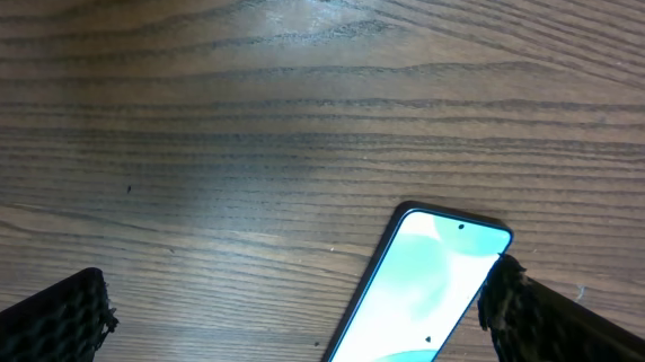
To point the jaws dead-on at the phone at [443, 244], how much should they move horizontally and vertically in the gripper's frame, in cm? right by 9.2, down by 6.4
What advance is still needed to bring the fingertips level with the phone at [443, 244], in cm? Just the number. 9.7
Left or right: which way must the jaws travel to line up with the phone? right
